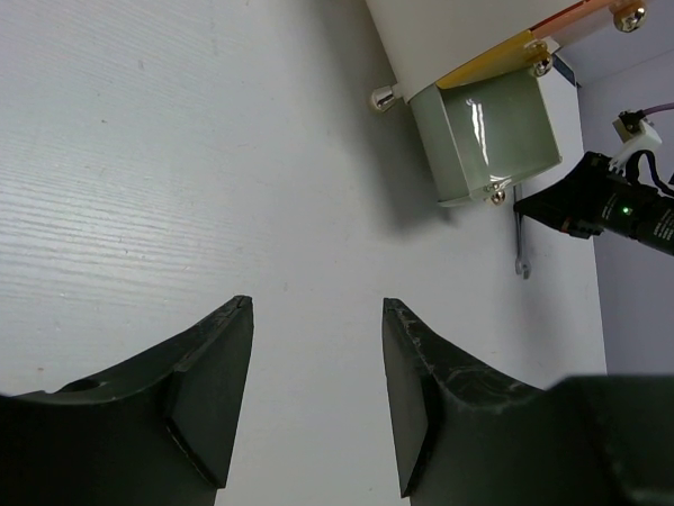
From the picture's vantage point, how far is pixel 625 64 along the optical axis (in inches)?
32.82

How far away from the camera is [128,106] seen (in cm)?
29.4

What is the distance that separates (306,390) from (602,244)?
708 millimetres

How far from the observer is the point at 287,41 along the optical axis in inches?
15.47

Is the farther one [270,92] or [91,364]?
[270,92]

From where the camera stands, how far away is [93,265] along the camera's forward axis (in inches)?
10.49

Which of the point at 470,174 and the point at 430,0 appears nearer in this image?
the point at 430,0

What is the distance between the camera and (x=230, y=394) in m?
0.118

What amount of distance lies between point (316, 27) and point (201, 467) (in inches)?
16.40

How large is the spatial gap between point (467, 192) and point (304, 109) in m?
0.160

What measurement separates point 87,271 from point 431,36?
11.83 inches

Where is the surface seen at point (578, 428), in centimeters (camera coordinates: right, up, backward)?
(1.9, -1.4, -3.5)

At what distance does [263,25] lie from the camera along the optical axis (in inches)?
14.90

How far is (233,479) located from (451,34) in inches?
14.19

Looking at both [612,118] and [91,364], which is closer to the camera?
[91,364]

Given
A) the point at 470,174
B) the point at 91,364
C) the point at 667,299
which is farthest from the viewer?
the point at 667,299

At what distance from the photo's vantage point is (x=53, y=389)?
243 millimetres

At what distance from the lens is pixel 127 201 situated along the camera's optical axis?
28.5cm

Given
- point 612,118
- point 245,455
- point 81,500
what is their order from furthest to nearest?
point 612,118, point 245,455, point 81,500

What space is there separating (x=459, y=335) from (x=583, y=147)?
1.987 ft

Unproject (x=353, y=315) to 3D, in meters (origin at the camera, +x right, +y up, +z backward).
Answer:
(0.015, -0.056, -0.396)

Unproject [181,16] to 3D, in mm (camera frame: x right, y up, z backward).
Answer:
(-117, 178, -329)

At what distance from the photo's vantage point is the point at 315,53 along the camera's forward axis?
0.413m
